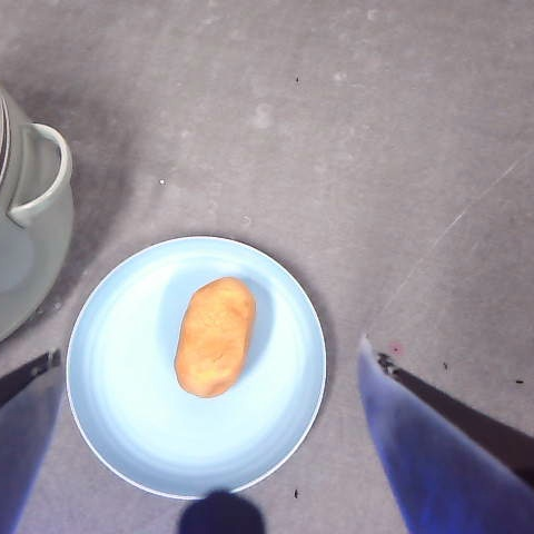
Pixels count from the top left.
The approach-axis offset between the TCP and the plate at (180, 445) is 0.19 meters.
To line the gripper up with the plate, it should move 0.02 meters to the left and 0.19 meters down.
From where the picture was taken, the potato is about 0.36 meters away.
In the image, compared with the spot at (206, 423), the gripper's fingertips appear higher.
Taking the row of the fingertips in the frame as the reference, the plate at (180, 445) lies below it.
